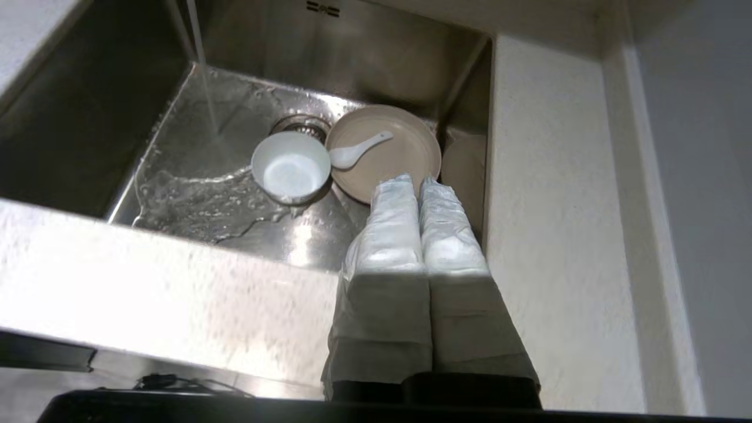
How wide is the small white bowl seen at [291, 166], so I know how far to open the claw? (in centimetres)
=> 12.5 cm
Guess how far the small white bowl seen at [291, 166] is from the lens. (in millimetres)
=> 632 mm
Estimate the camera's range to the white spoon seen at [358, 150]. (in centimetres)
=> 66.4 cm
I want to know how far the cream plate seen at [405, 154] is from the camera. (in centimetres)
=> 67.9 cm
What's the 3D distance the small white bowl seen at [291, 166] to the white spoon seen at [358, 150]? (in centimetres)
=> 11.9 cm
